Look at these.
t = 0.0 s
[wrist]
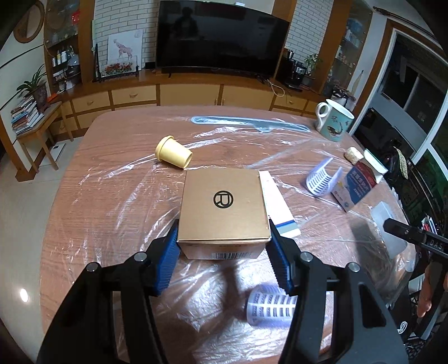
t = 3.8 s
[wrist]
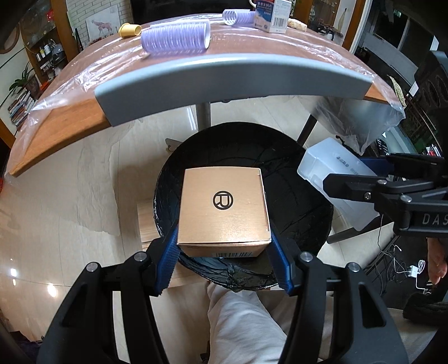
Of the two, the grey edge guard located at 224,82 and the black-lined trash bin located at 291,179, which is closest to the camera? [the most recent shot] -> the grey edge guard
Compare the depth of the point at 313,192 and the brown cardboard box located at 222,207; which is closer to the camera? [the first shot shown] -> the brown cardboard box located at 222,207
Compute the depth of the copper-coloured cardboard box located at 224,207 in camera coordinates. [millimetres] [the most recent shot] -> 105 mm
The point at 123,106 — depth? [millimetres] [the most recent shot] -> 103 mm
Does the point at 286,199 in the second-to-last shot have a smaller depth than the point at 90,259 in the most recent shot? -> yes
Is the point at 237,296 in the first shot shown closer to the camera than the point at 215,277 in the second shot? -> yes
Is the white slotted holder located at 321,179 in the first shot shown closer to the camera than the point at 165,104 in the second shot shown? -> no
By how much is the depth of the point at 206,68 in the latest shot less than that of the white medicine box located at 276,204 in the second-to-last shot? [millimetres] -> 91 mm
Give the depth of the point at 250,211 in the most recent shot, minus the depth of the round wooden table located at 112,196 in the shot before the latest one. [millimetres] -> -73 mm
